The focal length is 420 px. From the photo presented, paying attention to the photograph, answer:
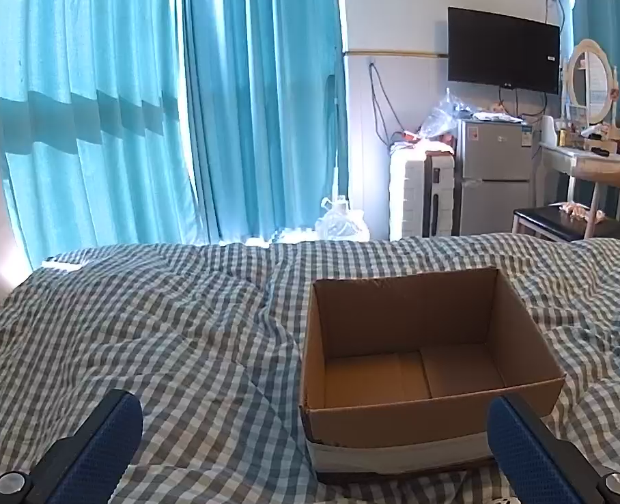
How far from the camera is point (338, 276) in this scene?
0.69 metres

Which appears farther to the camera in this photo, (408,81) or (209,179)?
(209,179)

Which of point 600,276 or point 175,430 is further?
point 600,276

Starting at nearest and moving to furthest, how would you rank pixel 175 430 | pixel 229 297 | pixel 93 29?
pixel 175 430 < pixel 229 297 < pixel 93 29

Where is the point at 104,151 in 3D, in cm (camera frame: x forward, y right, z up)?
(139.3, -75.5, 37.7)

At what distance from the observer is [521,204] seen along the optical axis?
208.6 cm

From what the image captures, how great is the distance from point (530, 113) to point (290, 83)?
147.0 cm

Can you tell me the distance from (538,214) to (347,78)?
1.28 m

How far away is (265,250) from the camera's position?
2.666 feet

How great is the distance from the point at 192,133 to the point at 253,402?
7.202 feet

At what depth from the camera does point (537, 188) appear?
7.067 feet

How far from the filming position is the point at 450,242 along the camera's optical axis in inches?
30.28

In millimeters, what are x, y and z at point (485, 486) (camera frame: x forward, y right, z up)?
(317, 161, -213)

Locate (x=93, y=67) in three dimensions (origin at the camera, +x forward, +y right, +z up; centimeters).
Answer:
(127.4, -77.8, 67.6)

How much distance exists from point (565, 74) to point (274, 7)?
1.79 metres

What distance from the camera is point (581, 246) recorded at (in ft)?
2.47

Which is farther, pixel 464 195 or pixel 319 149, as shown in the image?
pixel 319 149

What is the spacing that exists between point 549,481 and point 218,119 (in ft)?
8.26

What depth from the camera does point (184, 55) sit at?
2.17m

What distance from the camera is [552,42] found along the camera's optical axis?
2.01 metres

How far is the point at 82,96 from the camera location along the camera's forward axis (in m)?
1.22

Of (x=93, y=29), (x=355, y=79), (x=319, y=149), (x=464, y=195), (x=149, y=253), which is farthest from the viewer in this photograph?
(x=319, y=149)

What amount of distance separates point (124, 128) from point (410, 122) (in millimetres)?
1553
